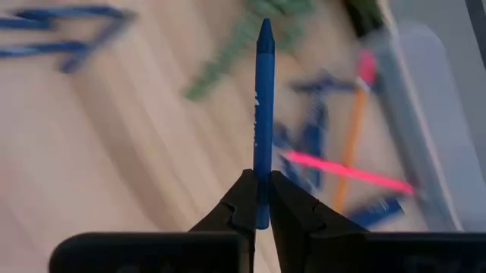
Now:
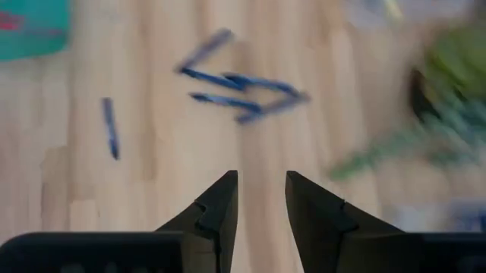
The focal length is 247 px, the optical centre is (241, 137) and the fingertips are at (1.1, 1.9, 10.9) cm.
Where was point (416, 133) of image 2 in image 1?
[250, 23]
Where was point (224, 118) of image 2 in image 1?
[43, 70]
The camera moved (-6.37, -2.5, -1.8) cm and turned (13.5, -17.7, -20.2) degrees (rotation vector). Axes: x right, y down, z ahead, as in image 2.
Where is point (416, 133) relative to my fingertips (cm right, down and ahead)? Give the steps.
Match in image 1: (250, 23)
Lens distortion: small
With the camera's turn undone = (250, 23) rotated by (-13.5, 17.7, 20.2) degrees = (355, 104)
Disparity in x = 355 - 416 = -61 px
Pixels from centre = 355 - 241 = 114 px
Depth = (focal length · move right - pixels from centre · move ahead) / disparity = (247 · (-6.37) - 114 · (-1.8)) / (-61) = (-1573.39 - (-205.2)) / (-61) = -1368.19 / (-61) = 22.4 cm
Right of the camera ≈ 16.1 cm
Down from the camera ≈ -0.4 cm
From the fingertips = (right, down, depth) - fingertips = (16.1, -0.4, 22.4) - (1.1, 1.9, 10.9) = (15.0, -2.3, 11.5) cm
Would closing now pinch that exact spot? no
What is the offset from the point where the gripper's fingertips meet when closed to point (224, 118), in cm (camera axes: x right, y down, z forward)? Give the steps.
Match in image 1: (43, 70)
Lens distortion: small
With the camera's turn undone = (43, 70) rotated by (-13.5, 17.7, 20.2) degrees = (169, 95)
Disparity in x = 169 - 224 = -55 px
Pixels from centre = 169 - 241 = -72 px
Depth = (focal length · move right - pixels from centre · move ahead) / disparity = (247 · (-6.37) - (-72) · (-1.8)) / (-55) = (-1573.39 - 129.6) / (-55) = -1702.99 / (-55) = 31.0 cm
Right of the camera = (x - centre x) · depth / focal length = (224 - 241) · 31.0 / 247 = -2.1 cm
Down from the camera = (y - centre y) · depth / focal length = (118 - 137) · 31.0 / 247 = -2.4 cm
From the fingertips = (right, down, depth) - fingertips = (-2.1, -2.4, 31.0) - (1.1, 1.9, 10.9) = (-3.2, -4.3, 20.1) cm
Would closing now pinch that exact spot? no
